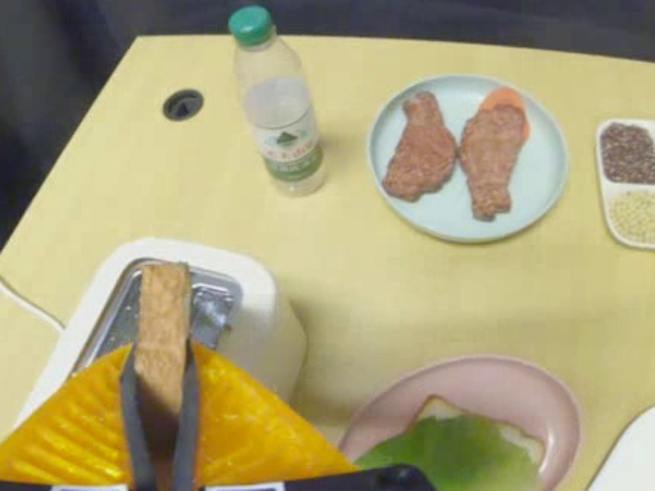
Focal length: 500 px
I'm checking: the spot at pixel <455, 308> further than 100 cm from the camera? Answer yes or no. no
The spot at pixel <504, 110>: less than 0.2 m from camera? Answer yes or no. no
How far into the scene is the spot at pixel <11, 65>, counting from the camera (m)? 0.613 m
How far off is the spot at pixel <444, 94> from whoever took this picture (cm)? 54.4 cm
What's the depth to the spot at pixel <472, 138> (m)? 0.496 m
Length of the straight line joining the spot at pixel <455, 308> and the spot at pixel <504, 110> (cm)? 23.8 cm
